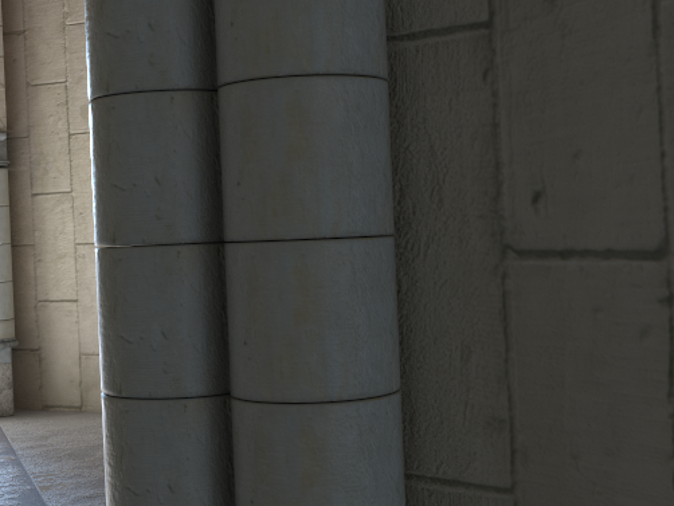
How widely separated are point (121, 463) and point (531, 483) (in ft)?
2.02

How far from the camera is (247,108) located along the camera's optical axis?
5.59 feet

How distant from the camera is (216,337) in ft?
5.90

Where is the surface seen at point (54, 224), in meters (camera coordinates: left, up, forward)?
(1.76, 0.18, 7.31)

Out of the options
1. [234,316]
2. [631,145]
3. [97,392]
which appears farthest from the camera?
[97,392]

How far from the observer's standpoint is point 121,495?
182 centimetres

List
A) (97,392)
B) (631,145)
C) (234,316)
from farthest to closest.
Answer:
1. (97,392)
2. (234,316)
3. (631,145)

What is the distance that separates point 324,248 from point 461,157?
264 mm

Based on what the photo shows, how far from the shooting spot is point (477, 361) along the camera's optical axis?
5.84 ft

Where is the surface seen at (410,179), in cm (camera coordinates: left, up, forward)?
(-11, 11, 185)

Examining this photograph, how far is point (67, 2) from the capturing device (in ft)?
23.6

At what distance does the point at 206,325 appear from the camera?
1.79 metres

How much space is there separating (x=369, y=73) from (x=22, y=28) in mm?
6090

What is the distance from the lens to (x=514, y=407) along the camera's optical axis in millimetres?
1742

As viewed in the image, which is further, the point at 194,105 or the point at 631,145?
the point at 194,105

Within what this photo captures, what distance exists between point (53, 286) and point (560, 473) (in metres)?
6.00

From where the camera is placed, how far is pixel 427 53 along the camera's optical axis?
1.81m

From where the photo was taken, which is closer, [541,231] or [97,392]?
[541,231]

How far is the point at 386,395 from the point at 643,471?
0.37m

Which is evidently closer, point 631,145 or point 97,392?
point 631,145

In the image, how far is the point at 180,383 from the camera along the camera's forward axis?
1.78 metres

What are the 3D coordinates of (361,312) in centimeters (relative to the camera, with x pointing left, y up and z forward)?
(-3, -8, 171)

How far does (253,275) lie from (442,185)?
325 mm
